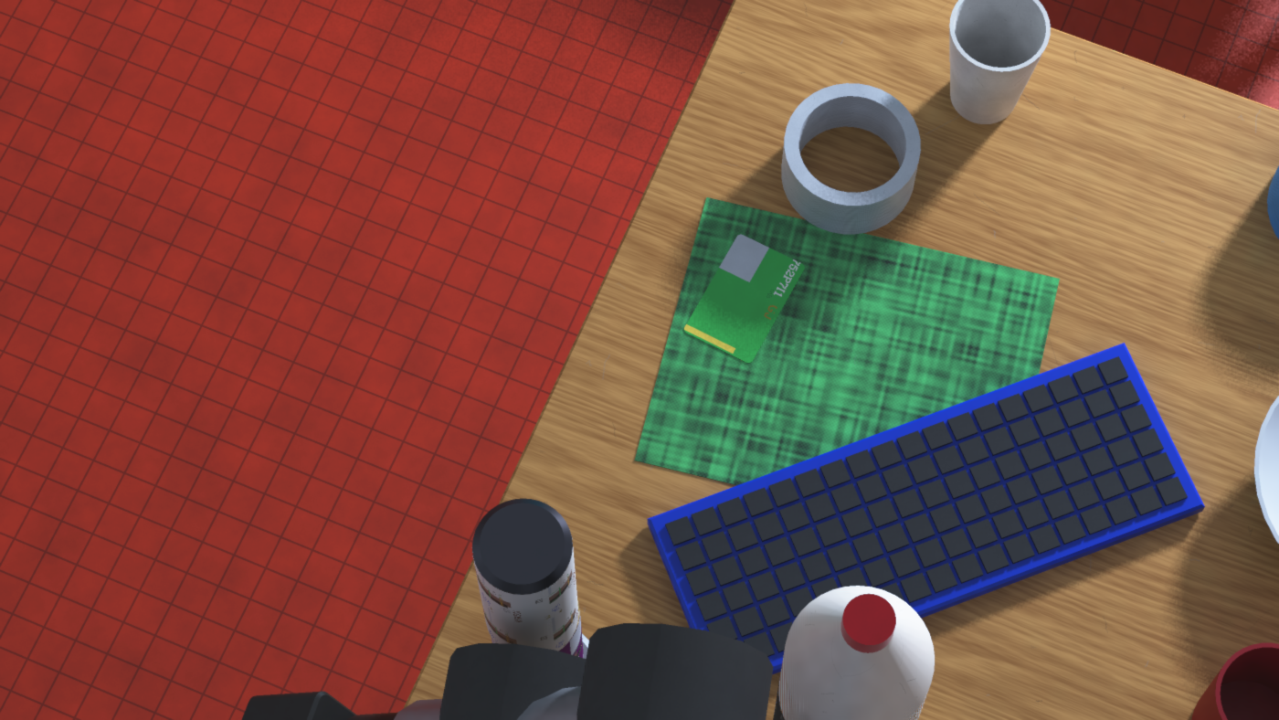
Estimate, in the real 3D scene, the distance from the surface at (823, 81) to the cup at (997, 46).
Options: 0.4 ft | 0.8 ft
0.4 ft
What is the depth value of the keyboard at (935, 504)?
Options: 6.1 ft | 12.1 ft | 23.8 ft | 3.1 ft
6.1 ft
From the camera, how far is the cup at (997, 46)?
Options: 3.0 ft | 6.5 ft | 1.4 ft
6.5 ft
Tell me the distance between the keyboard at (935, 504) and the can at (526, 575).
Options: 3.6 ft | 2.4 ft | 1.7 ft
1.7 ft
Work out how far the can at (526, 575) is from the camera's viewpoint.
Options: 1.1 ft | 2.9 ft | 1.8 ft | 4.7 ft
4.7 ft
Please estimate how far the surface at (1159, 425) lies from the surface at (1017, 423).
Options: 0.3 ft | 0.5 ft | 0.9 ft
0.3 ft
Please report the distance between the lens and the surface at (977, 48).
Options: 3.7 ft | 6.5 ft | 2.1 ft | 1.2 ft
6.5 ft
